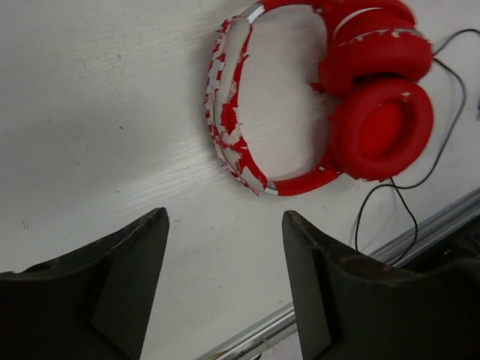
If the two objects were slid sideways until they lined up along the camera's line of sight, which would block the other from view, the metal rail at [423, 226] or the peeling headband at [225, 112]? the peeling headband
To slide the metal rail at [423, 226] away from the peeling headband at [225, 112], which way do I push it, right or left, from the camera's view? right
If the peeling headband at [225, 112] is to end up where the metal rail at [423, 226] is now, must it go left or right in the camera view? right
